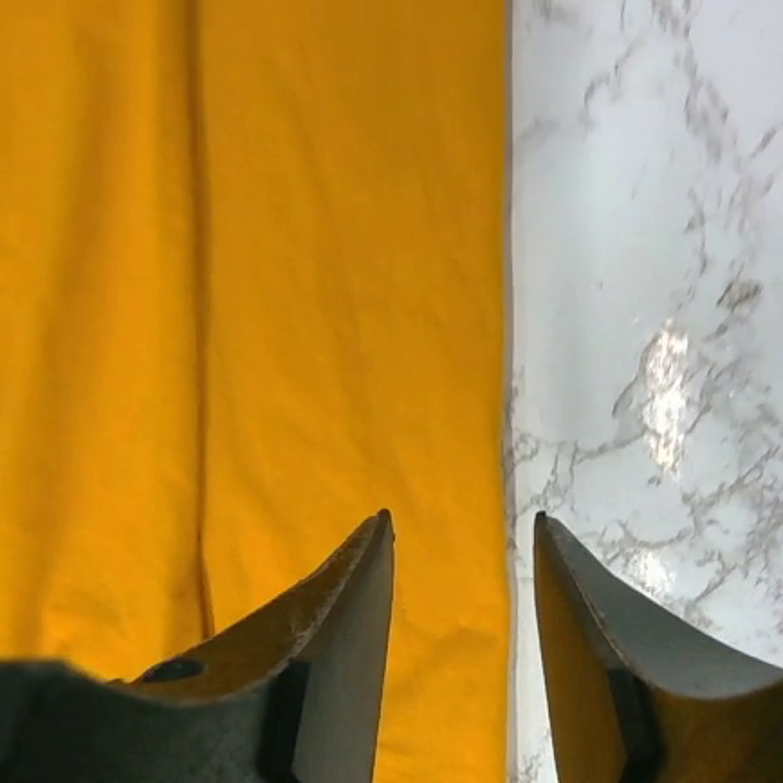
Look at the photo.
| gripper advance to level with the yellow cloth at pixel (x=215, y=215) | 118 mm. |
| left/right shift for the yellow cloth | 79 mm to the left. |
